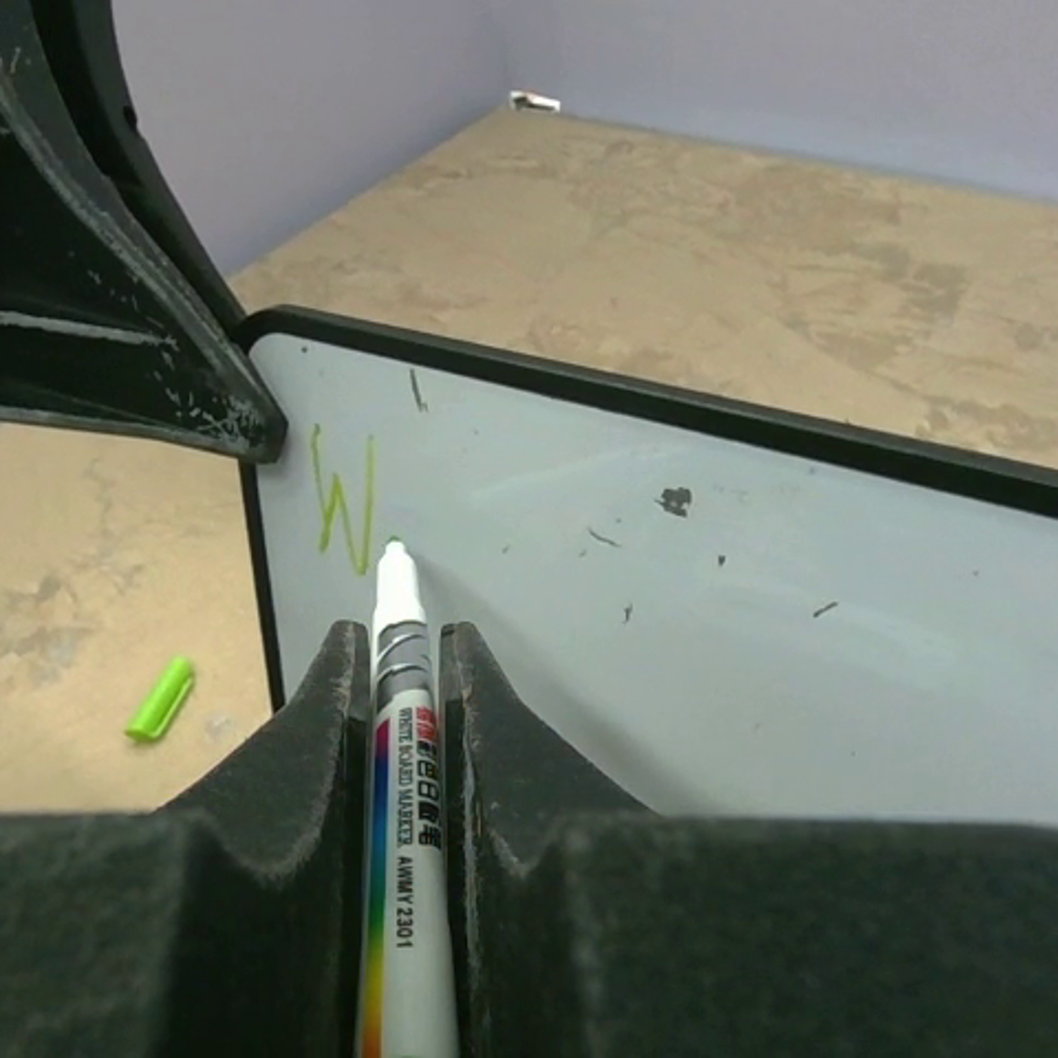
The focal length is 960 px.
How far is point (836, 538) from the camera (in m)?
0.155
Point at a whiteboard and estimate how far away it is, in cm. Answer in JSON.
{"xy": [812, 638], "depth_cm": 16.6}
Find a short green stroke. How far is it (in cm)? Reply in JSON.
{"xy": [333, 501], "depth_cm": 22.5}
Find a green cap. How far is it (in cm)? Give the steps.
Location: (150, 721)
Edges: (138, 739), (190, 665)
Size in the image = sqrt((190 - 138)^2 + (739 - 665)^2) = 90 px
True size ≈ 4.0 cm
Distance = focal length * true size / size in the image = 960 * 4.0 / 90 = 42.7 cm
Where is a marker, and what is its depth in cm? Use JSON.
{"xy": [424, 986], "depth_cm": 8.5}
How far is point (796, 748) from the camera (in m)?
0.177
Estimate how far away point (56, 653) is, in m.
0.474
